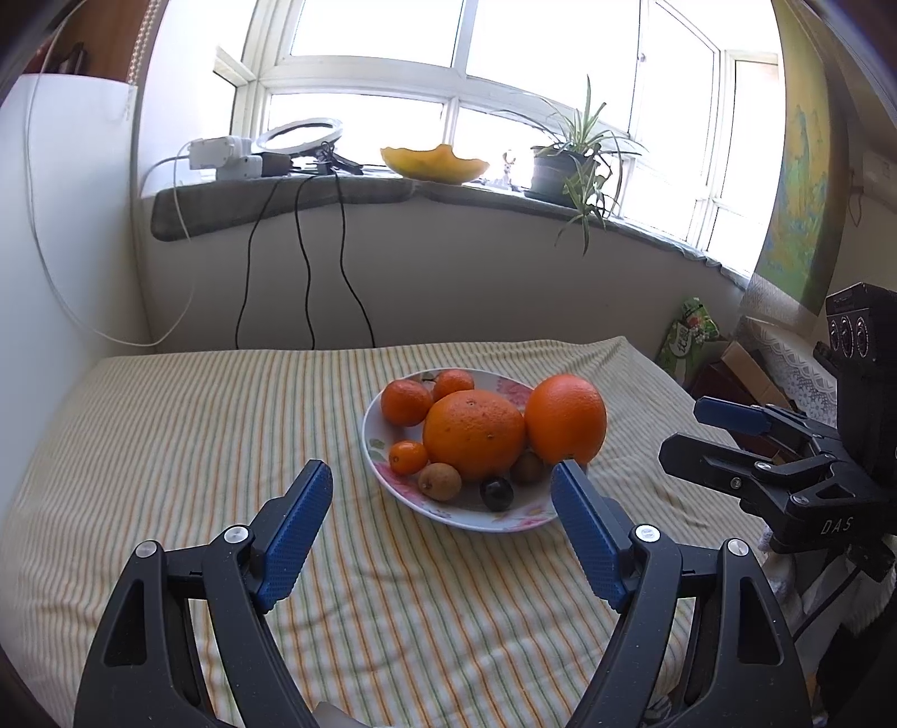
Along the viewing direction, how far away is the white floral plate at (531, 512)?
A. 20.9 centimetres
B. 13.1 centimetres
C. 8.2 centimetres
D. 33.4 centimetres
A

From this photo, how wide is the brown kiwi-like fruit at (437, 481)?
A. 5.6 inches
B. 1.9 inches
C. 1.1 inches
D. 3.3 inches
C

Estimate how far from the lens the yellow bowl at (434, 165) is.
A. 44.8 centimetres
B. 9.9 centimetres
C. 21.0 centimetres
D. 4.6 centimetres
A

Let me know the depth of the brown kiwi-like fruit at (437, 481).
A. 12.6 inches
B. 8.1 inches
B

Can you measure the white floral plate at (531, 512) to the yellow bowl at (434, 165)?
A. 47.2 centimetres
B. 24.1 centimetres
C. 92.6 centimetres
A

